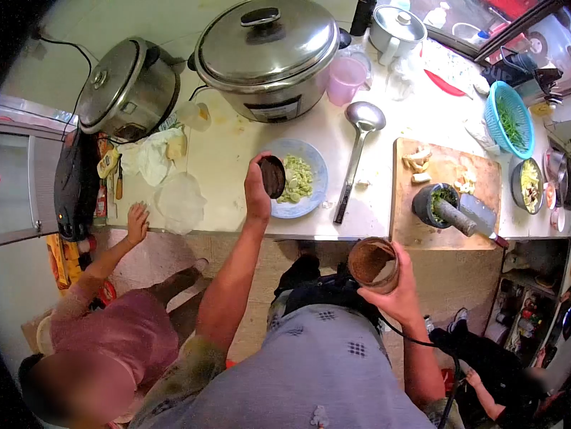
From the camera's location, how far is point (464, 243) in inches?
20.63

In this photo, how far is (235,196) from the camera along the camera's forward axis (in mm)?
611

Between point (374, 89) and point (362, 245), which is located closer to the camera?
point (362, 245)

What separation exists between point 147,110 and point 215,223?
42.4 centimetres

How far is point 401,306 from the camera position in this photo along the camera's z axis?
1.028 feet

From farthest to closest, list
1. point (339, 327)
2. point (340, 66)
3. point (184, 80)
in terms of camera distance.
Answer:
point (184, 80), point (340, 66), point (339, 327)

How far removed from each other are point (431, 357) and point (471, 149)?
2.220 feet

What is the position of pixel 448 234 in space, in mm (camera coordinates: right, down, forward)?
(485, 58, 526)

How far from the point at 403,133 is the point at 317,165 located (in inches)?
11.34

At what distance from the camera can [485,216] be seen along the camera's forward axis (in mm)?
508

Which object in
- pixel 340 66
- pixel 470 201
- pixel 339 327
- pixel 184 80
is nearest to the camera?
pixel 339 327

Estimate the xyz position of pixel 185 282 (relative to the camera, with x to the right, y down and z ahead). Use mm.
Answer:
(-642, 417, 1245)

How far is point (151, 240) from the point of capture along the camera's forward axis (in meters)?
1.557

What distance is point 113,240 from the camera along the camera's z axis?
1806 millimetres

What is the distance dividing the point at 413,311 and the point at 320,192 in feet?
1.160

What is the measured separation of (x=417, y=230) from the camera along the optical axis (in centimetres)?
53.5

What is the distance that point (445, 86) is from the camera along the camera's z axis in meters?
0.525

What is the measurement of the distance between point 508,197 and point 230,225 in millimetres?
1039

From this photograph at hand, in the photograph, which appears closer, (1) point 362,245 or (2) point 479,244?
(1) point 362,245

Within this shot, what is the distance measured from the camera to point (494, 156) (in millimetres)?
534

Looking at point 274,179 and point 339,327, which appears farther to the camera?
point 274,179

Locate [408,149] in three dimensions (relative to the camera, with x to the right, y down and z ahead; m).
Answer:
(0.335, -0.184, 0.522)

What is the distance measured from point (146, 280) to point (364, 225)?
1941 millimetres
